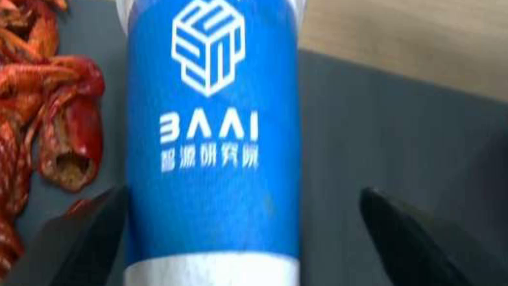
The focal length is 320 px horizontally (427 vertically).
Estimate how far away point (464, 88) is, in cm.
23.8
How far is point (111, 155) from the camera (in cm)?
17.9
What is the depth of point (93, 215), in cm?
10.0
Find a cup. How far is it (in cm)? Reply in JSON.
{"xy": [210, 17], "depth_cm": 11.8}
